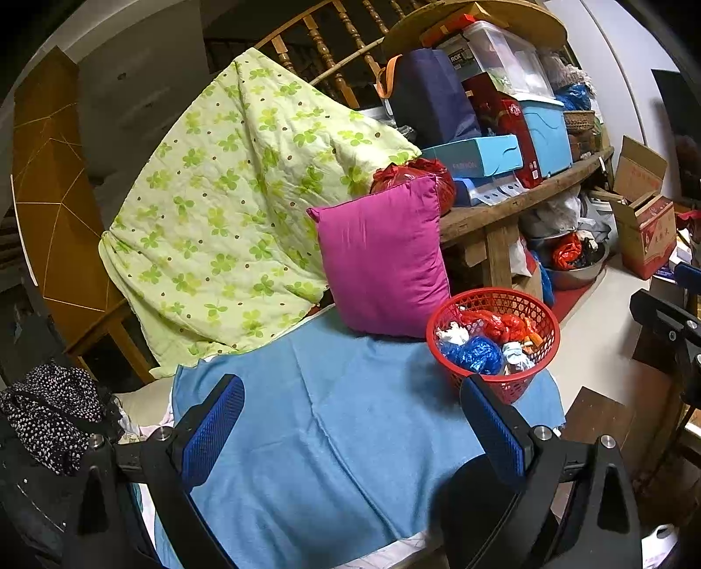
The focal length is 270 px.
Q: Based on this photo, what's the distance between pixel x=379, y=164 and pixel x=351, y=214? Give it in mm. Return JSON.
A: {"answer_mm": 219}
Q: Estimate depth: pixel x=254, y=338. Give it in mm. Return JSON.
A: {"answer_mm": 1035}
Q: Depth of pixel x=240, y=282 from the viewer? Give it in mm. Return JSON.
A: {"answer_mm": 1116}
